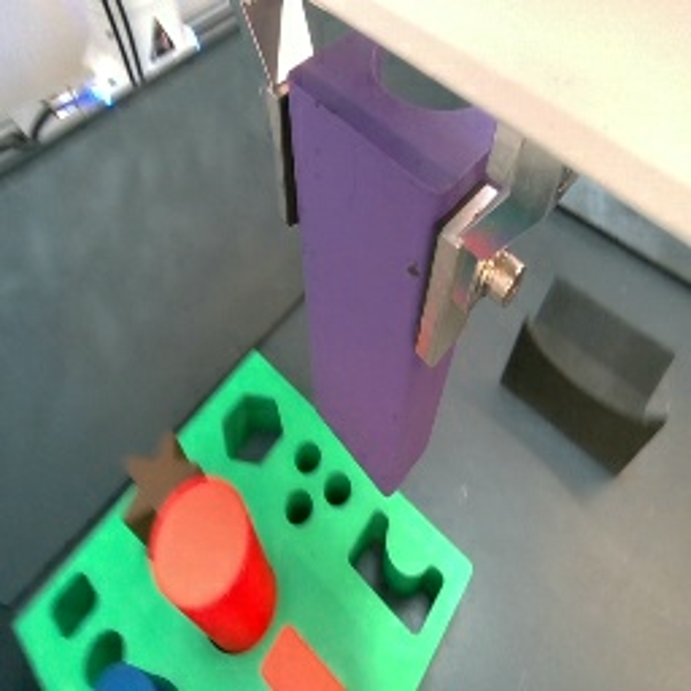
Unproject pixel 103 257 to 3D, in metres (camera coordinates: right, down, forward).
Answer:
(-0.206, -0.060, 0.370)

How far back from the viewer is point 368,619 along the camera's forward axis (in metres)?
0.288

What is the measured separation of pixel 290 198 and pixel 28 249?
296mm

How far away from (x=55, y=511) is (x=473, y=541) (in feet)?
1.165

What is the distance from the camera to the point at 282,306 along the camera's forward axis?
0.464 meters

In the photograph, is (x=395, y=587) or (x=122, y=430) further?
(x=122, y=430)

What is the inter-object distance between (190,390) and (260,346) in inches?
3.22

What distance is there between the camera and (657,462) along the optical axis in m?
0.386

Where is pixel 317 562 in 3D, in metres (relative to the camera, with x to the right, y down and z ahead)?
(-0.015, 0.117, 0.306)

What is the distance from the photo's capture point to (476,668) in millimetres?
316

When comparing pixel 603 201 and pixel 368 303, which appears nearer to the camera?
pixel 368 303

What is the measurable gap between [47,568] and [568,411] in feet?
1.534

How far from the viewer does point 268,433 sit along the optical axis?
0.406 metres

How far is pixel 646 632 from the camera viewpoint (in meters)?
0.324

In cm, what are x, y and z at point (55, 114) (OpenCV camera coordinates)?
(-39.2, -24.4, 58.1)

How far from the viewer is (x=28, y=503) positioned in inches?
13.52

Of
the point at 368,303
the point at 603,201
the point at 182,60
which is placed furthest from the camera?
the point at 603,201

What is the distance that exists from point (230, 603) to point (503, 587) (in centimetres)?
23.4

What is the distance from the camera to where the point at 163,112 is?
0.396 meters

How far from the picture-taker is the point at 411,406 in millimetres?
185

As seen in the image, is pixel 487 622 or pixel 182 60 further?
pixel 182 60

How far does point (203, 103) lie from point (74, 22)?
1.684 ft

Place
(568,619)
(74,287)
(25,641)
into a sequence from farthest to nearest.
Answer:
1. (74,287)
2. (568,619)
3. (25,641)
